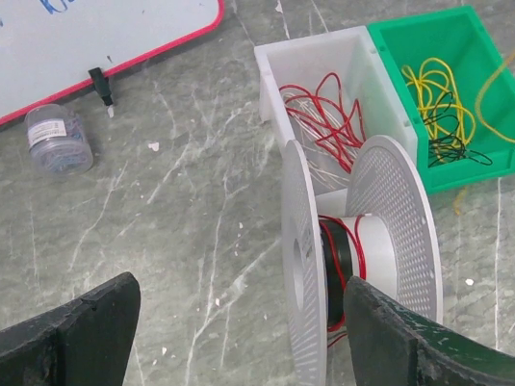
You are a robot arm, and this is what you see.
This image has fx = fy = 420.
In the direction the gripper is pointing, how far off is the white round perforated spool @ (x=387, y=193) (millimeters)? Roughly is fine. Say it as you would aloud. one hundred eighteen millimetres
How far should you strafe to line up with the white round perforated spool @ (x=387, y=193) (millimeters)? Roughly is fine. Say it as you would aloud. ninety-two millimetres right
